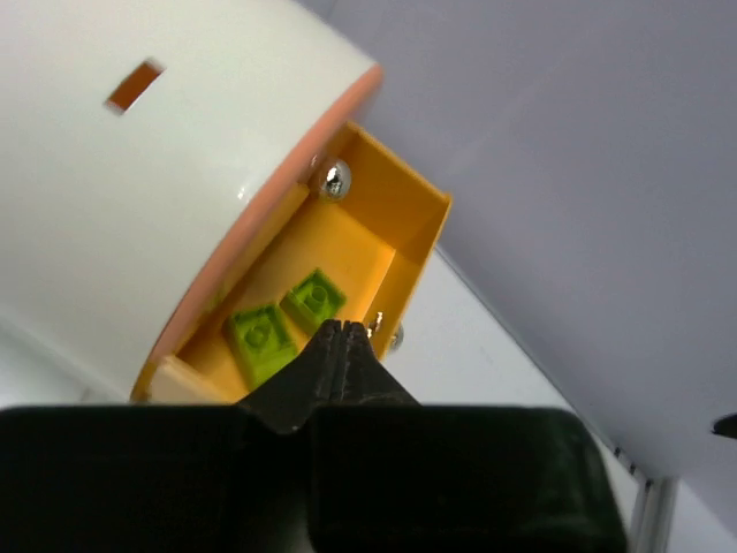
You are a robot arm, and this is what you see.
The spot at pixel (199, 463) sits 3.1 centimeters from the camera.
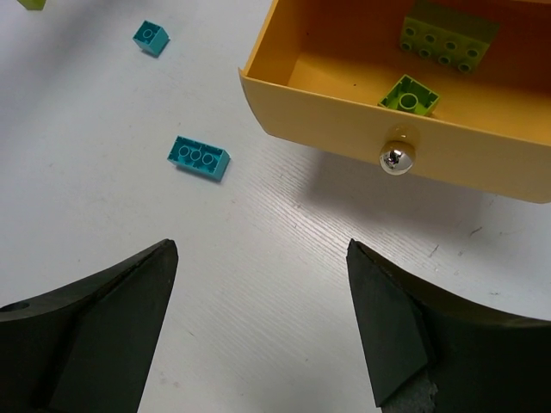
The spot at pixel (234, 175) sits 39.1 centimeters from the camera.
